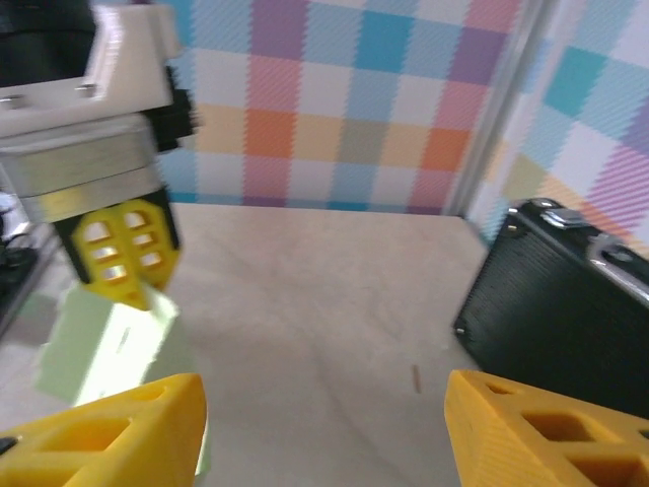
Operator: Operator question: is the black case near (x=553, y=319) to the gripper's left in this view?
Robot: no
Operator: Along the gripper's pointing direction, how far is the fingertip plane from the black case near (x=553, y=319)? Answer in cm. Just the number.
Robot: 24.0
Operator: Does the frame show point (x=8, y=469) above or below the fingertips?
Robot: below
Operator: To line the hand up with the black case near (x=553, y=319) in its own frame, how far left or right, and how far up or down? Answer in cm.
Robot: 22.0 right and 15.8 down
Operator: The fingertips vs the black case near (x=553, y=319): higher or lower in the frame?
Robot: lower
